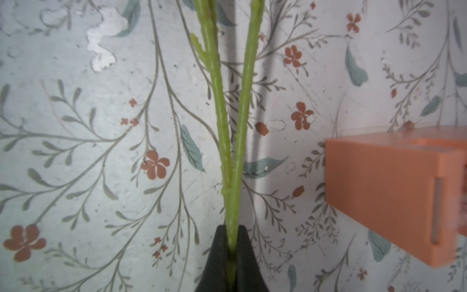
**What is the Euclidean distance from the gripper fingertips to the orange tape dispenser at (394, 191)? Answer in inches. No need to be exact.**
3

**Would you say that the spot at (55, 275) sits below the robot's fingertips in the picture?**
yes

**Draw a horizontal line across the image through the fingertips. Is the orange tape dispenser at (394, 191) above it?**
yes

